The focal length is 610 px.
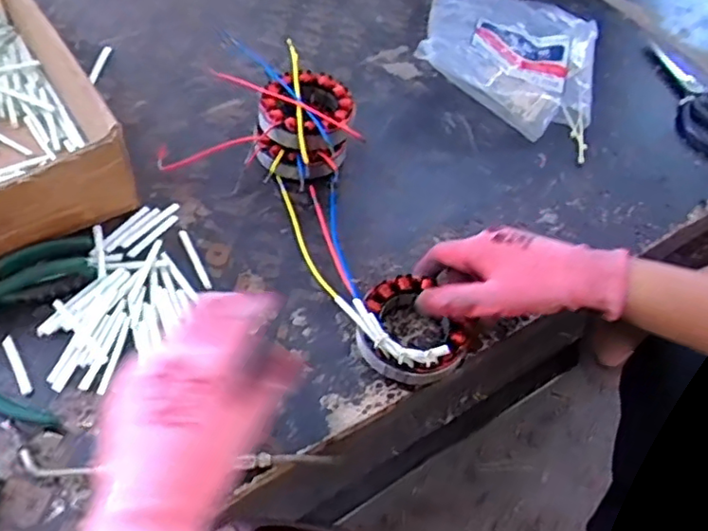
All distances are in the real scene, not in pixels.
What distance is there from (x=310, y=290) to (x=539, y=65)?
38.9 cm

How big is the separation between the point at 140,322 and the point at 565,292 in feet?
1.04

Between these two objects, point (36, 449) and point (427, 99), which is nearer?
point (36, 449)

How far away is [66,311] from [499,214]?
386mm

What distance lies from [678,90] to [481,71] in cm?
25.1

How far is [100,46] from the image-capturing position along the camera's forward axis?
26.52 inches

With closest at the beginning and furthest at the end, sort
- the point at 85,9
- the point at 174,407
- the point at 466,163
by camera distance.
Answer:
the point at 174,407, the point at 466,163, the point at 85,9

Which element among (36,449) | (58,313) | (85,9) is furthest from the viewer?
(85,9)

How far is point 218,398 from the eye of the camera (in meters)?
0.32

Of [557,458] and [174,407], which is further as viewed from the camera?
[557,458]

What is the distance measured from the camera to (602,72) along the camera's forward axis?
708 millimetres

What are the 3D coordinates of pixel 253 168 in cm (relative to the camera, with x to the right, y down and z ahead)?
(-9.5, -9.2, 58.2)

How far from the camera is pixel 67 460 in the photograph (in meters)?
0.42

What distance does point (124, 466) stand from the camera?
0.30m

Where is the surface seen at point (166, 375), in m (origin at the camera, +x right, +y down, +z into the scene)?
(-0.099, 0.058, 0.324)

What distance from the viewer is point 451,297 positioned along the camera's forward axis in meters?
0.45

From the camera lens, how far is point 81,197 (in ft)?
1.66

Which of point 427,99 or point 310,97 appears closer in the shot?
point 310,97

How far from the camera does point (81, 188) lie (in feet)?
1.63

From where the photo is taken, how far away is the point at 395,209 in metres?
0.58

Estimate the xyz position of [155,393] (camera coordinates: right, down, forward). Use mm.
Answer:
(-103, 66, 320)

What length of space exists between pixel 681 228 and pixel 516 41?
0.942 ft

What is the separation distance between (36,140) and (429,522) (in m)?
0.76
